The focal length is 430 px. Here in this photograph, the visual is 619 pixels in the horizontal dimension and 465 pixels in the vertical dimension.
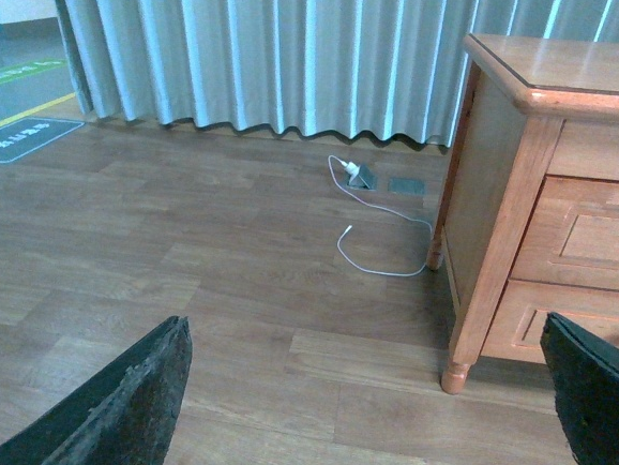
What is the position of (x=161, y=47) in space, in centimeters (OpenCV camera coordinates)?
(-55.9, -69.7, 163.9)

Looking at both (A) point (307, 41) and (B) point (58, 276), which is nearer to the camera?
(B) point (58, 276)

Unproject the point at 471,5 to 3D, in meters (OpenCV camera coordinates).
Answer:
(0.534, -0.744, 1.409)

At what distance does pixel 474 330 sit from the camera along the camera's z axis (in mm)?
620

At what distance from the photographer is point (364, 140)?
1739 mm

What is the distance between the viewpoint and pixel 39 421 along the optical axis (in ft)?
0.215

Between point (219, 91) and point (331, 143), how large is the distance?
484 mm

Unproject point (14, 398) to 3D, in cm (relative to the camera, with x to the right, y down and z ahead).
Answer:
(-49.1, 27.5, 70.4)

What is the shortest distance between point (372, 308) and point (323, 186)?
0.574m

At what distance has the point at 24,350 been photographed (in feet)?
2.603

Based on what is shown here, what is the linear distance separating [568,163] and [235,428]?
1.937 ft

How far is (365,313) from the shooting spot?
897mm

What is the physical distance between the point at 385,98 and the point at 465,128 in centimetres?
88.6

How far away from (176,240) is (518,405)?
33.49 inches

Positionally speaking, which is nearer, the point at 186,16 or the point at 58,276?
the point at 58,276

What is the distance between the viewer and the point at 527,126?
45.0cm

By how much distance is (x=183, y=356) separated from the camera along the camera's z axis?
0.319 ft

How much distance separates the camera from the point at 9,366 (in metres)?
0.759

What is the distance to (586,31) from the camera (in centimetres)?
136.3

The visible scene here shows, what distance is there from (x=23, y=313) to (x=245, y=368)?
0.491m

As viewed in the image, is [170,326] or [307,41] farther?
[307,41]

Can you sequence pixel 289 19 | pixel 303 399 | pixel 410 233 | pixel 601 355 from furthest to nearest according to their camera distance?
pixel 289 19 > pixel 410 233 > pixel 303 399 > pixel 601 355

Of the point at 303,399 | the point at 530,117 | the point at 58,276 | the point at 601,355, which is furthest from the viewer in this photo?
the point at 58,276
